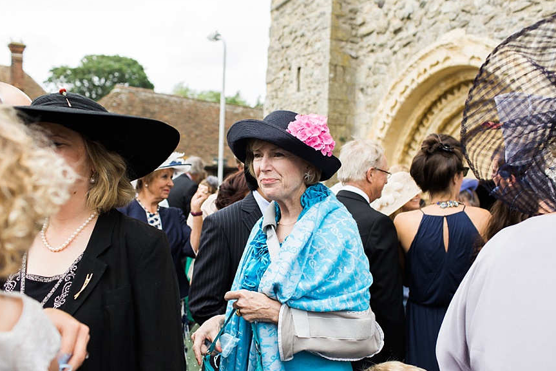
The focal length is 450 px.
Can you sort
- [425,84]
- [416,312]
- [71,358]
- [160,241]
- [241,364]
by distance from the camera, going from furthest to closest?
[425,84]
[416,312]
[241,364]
[160,241]
[71,358]

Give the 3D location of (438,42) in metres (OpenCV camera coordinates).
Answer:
(2.33, -2.07, 6.56)

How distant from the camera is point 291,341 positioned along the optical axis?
1.89m

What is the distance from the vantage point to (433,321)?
2.95 meters

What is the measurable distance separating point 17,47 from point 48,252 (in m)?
22.1

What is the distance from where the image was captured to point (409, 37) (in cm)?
719

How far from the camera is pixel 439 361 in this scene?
1.51m

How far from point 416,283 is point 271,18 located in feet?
27.0

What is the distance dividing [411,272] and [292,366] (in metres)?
1.41

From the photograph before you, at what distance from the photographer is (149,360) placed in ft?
5.26

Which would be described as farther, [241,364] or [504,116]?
[241,364]

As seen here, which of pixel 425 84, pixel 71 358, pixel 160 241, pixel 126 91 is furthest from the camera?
pixel 126 91

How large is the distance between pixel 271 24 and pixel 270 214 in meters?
8.48

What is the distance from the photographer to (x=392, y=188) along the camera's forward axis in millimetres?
4084

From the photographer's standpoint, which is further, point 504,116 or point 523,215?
point 523,215

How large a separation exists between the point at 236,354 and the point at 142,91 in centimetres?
2074

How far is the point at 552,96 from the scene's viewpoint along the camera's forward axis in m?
1.39

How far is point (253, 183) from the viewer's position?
269 centimetres

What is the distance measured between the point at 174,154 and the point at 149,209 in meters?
0.68

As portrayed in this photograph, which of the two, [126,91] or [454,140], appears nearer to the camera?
[454,140]

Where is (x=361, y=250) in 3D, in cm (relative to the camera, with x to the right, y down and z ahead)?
(39, 31, 212)

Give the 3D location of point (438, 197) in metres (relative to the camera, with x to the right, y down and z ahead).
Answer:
(1.11, 0.08, 3.13)

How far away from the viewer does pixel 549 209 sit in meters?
1.48
